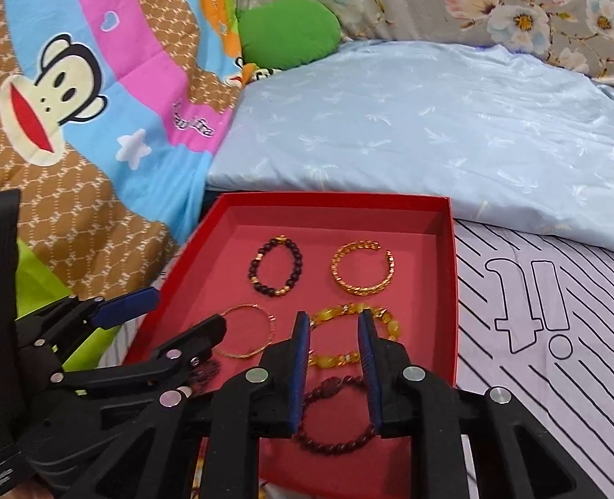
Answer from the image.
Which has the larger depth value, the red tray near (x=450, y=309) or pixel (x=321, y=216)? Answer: Pixel (x=321, y=216)
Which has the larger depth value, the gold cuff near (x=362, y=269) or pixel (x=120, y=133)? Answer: Pixel (x=120, y=133)
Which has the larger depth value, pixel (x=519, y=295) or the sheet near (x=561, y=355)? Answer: Pixel (x=519, y=295)
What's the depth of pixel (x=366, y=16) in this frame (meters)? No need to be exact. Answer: 0.71 meters
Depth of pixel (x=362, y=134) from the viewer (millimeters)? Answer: 359 millimeters
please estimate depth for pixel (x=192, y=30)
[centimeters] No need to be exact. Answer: 44 centimeters
